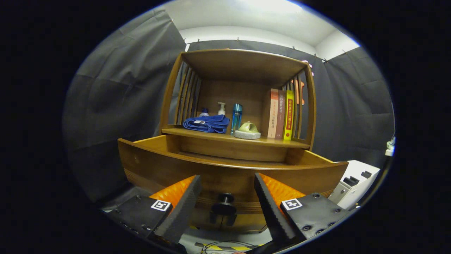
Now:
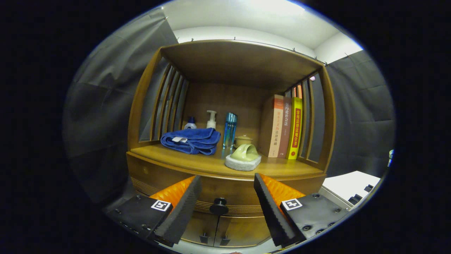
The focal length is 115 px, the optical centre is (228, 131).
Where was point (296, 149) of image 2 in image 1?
[289, 131]
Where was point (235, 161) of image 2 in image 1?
[241, 132]
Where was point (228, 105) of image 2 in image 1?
[235, 98]
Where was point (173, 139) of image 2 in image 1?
[194, 121]
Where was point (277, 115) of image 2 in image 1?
[273, 104]
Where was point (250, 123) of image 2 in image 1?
[253, 111]
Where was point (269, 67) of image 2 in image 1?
[265, 67]
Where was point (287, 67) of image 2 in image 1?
[280, 67]
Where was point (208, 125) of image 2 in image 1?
[219, 113]
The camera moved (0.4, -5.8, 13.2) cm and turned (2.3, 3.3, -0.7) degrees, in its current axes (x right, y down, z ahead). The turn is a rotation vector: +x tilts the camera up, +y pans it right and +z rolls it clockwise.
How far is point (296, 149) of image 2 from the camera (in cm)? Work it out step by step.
In image 1: (289, 131)
Lens distortion: too large to triangulate
Depth by eye ≈ 39.0 cm
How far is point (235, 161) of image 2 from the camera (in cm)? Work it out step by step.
In image 1: (241, 132)
Lens distortion: too large to triangulate
Depth by eye ≈ 25.7 cm
